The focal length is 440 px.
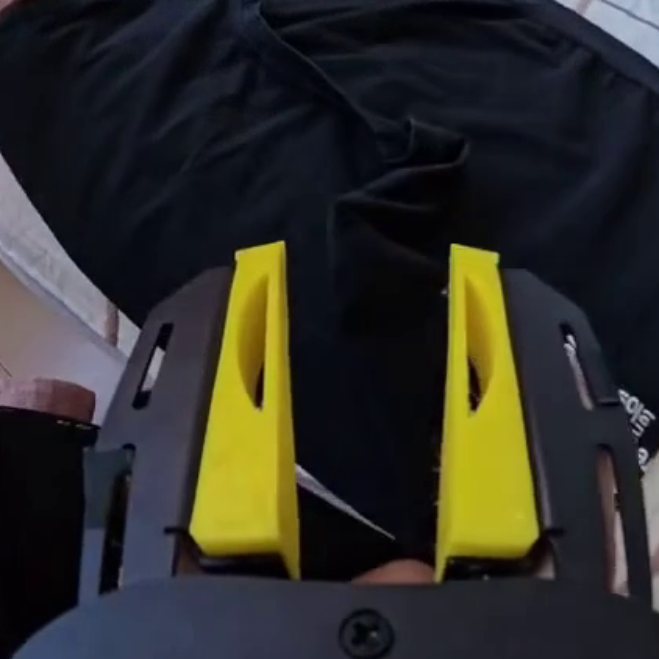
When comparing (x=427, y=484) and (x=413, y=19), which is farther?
(x=413, y=19)

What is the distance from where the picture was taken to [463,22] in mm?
288

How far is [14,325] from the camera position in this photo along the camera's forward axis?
89.8 centimetres

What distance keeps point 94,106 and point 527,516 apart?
1.134 ft

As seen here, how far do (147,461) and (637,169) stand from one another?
32.5 cm

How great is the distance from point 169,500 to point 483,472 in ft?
0.171

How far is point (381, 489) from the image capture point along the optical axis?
0.201m

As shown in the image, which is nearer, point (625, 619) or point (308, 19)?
point (625, 619)

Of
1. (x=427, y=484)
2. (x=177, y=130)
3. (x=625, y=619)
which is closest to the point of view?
(x=625, y=619)

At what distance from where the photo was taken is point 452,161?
0.237 metres

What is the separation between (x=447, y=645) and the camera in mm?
44

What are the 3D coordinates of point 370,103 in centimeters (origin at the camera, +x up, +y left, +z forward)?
(14.5, -2.4, 25.8)

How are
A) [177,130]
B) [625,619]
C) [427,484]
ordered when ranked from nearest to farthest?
[625,619], [427,484], [177,130]

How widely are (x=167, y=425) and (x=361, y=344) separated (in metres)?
0.142

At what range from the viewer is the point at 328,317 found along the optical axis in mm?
216

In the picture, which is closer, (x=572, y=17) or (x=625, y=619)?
(x=625, y=619)

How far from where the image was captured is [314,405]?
0.687 feet

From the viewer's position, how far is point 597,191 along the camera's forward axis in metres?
0.236

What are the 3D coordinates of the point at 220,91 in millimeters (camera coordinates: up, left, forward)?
(158, 76, 265)

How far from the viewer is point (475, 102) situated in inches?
10.23

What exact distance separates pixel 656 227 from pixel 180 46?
0.361m

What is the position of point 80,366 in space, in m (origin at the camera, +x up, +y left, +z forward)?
(-0.080, 0.532, 0.858)

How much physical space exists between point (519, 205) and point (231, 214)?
0.167 metres
